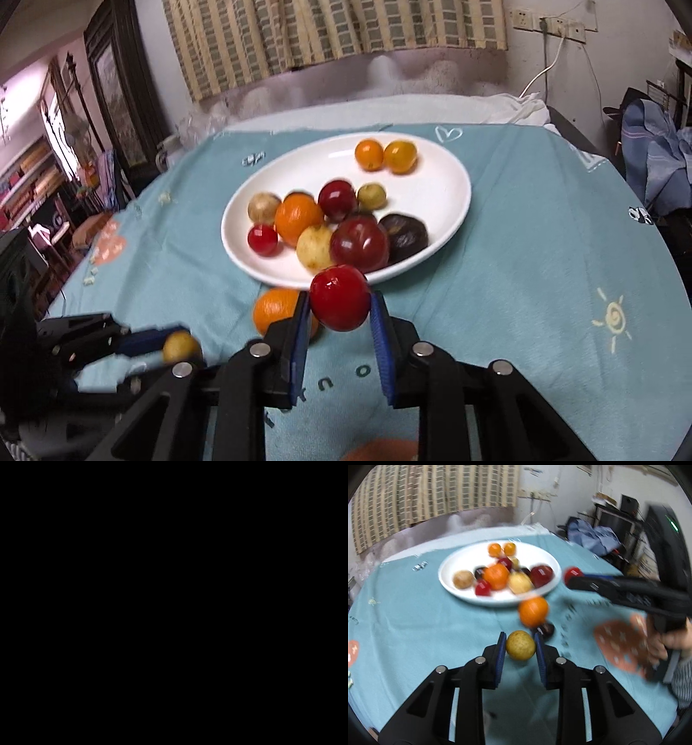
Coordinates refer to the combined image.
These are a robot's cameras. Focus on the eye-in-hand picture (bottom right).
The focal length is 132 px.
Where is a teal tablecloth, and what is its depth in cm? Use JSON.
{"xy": [412, 637], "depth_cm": 15.0}
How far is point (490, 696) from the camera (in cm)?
11.5
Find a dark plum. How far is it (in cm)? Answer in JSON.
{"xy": [546, 628], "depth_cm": 15.9}
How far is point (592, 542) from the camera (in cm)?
84.9
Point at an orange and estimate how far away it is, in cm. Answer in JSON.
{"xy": [533, 611], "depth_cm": 16.7}
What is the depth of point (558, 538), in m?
0.438
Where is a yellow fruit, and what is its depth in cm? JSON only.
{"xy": [520, 645], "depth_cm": 10.4}
